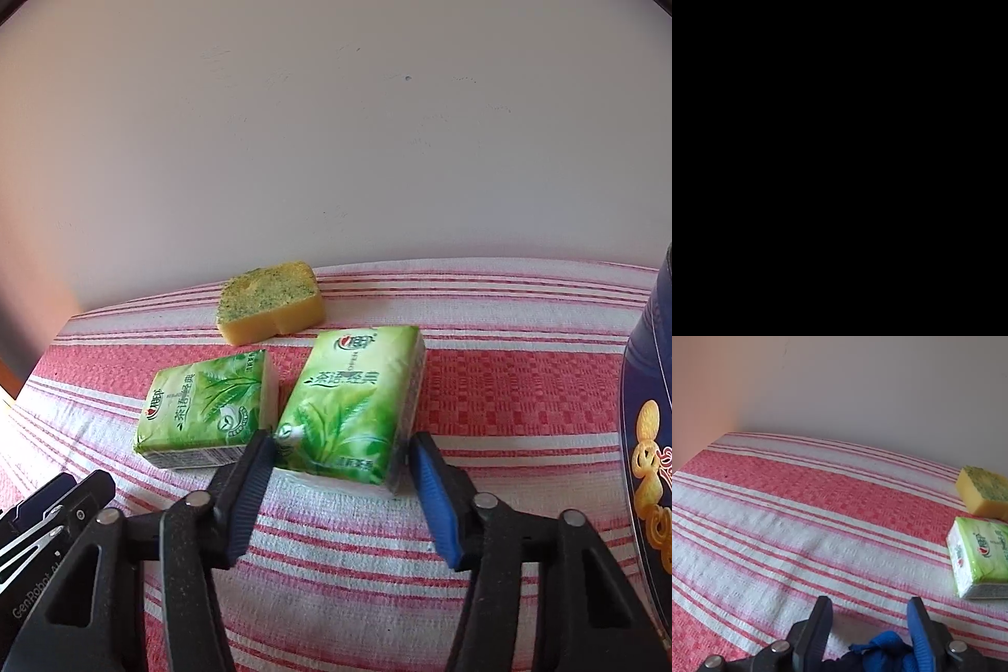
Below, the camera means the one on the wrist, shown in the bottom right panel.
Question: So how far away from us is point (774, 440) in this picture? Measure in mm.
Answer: About 281 millimetres.

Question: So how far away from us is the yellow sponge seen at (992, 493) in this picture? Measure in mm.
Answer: About 173 millimetres.

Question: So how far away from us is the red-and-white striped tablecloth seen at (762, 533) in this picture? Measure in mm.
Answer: About 162 millimetres.

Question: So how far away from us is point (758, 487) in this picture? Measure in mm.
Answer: About 205 millimetres.

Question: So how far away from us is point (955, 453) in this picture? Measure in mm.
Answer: About 248 millimetres.

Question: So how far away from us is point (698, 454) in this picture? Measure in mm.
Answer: About 274 millimetres.

